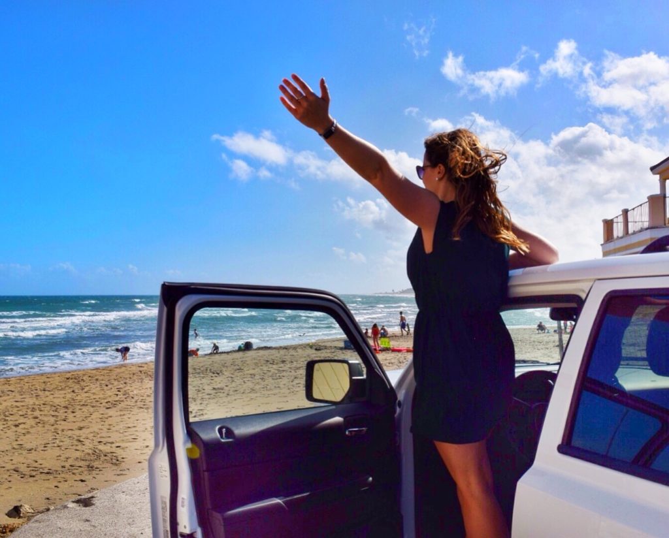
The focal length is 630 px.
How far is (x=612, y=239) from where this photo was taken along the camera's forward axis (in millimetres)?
25703

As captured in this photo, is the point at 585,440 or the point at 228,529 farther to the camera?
the point at 228,529

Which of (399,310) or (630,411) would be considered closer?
(630,411)

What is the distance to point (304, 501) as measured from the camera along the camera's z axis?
7.32 feet

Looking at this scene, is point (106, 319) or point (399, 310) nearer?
point (106, 319)

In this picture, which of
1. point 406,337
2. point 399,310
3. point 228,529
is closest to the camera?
point 228,529

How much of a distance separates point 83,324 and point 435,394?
52.1 m

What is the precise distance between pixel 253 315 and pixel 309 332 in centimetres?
1670

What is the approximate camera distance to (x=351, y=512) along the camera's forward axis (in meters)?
2.37

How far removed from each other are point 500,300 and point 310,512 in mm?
998

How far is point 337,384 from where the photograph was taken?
2762 mm

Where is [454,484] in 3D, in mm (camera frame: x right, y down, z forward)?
(495, 892, 2619)

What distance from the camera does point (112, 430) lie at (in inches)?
462

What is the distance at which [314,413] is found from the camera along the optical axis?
248 centimetres

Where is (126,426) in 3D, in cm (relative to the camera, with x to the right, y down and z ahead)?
(-396, 299, 1205)

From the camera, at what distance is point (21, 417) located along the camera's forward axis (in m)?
13.7

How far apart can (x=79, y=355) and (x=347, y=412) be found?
31.7m

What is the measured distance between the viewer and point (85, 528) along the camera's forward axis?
5.09 m

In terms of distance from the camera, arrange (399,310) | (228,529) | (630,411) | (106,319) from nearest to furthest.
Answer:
1. (630,411)
2. (228,529)
3. (106,319)
4. (399,310)

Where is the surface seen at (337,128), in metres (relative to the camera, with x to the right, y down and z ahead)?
(0.01, -0.45, 2.00)

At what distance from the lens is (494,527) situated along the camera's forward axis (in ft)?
6.63

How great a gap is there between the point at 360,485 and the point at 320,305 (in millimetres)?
707

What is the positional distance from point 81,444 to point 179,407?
31.6 feet
